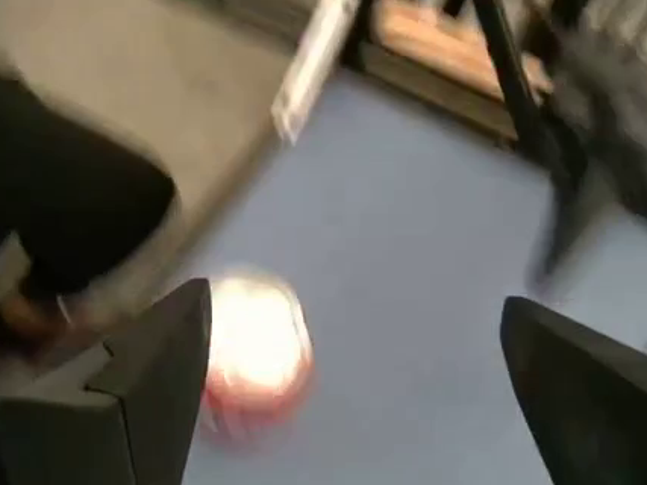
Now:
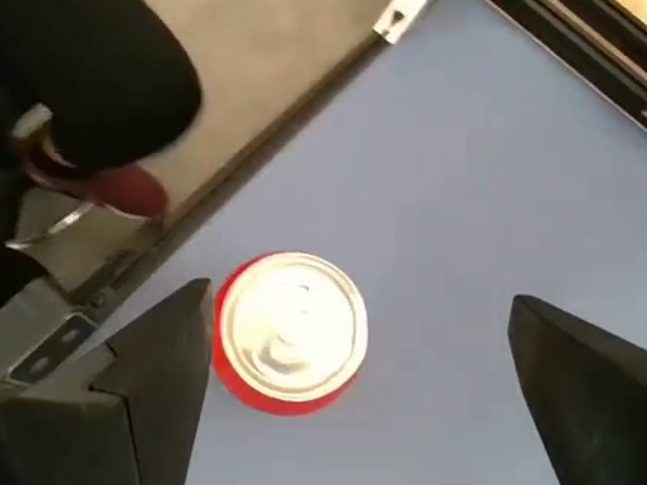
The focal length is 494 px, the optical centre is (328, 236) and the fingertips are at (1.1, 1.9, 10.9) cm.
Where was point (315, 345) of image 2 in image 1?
[270, 358]
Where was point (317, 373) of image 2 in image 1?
[278, 378]
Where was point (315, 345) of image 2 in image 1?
[270, 358]
